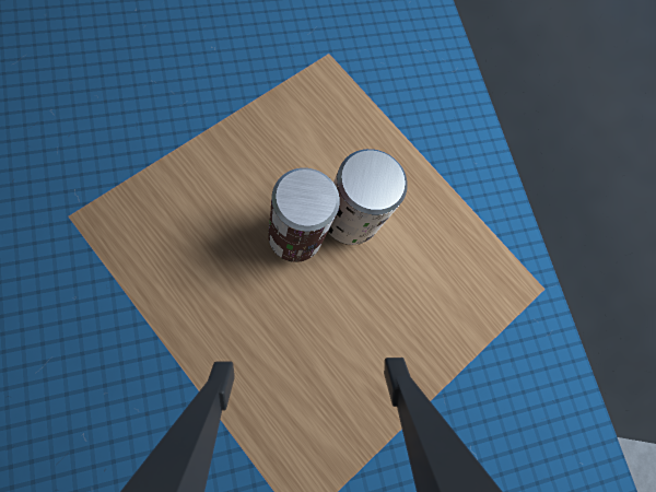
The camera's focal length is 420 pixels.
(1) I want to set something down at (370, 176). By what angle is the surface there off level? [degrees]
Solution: 0°
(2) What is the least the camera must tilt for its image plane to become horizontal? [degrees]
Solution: 20°
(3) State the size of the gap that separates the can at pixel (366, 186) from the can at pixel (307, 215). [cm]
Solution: 0.6 centimeters
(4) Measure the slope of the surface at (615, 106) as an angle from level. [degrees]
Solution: 90°
